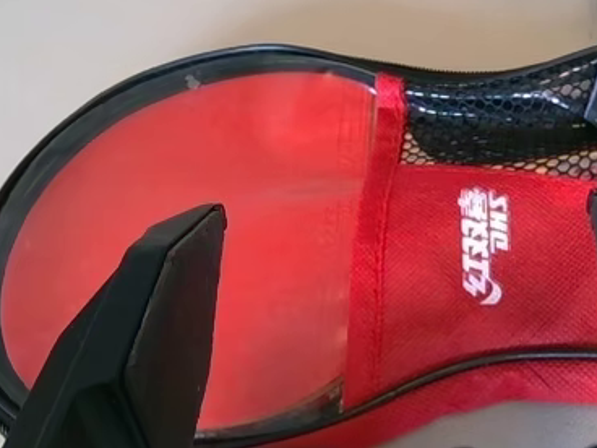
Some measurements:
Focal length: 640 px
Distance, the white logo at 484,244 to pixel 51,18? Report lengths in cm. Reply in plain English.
Roughly 31 cm.
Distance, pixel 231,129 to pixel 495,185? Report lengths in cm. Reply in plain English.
Roughly 12 cm.
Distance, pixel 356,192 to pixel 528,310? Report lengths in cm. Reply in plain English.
Roughly 8 cm.
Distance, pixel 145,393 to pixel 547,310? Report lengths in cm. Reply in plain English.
Roughly 14 cm.
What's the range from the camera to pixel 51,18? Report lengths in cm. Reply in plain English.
It's roughly 39 cm from the lens.
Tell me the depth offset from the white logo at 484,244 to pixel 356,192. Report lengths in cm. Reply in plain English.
Roughly 4 cm farther from the camera.
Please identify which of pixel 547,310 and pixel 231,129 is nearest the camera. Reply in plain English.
pixel 547,310
